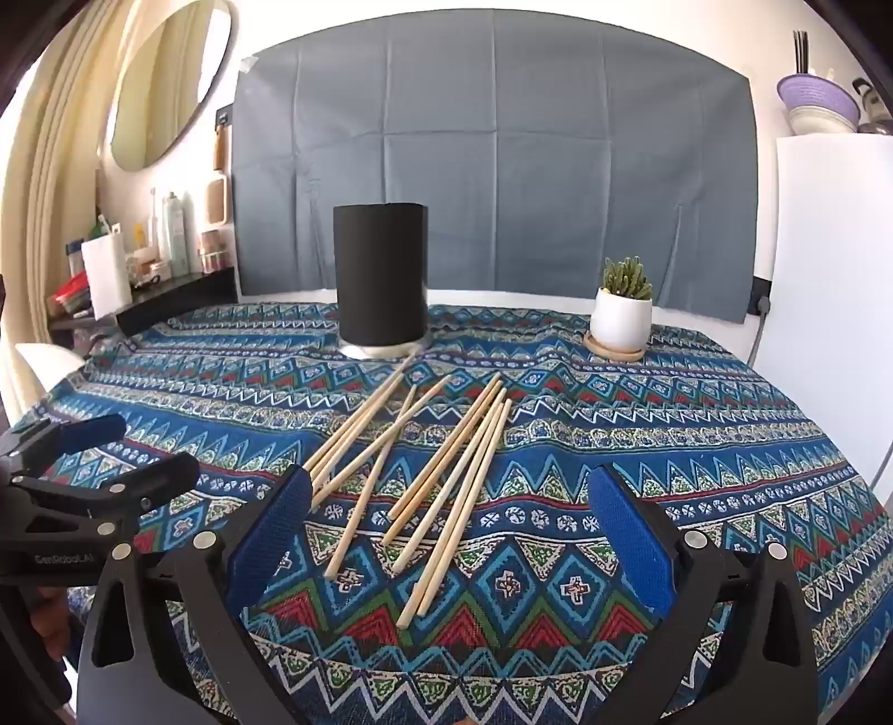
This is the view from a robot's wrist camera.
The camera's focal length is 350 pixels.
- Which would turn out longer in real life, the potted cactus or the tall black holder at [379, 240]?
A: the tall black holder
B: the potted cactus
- A
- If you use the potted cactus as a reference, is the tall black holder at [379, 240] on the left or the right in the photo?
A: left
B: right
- A
